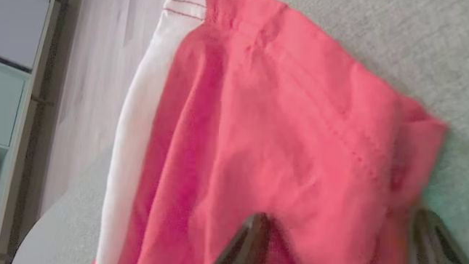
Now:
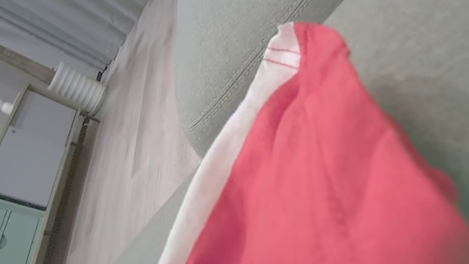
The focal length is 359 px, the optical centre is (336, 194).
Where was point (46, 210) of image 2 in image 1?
[31, 73]
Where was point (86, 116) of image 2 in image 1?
out of view
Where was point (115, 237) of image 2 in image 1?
[107, 111]
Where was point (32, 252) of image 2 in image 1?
[19, 116]
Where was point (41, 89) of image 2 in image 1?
out of view
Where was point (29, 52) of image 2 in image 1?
out of view
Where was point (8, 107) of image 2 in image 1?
out of view
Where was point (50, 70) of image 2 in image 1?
out of view
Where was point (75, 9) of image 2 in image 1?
out of view
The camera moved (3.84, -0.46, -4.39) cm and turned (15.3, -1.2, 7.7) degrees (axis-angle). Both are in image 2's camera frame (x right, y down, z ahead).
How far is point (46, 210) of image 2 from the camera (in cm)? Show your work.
Same point in image 1: (31, 73)
Lens distortion: too large to triangulate
Estimated depth ≈ 195.4 cm
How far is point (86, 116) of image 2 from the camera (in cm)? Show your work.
Same point in image 1: out of view, so can't triangulate
Estimated depth ≈ 257.6 cm
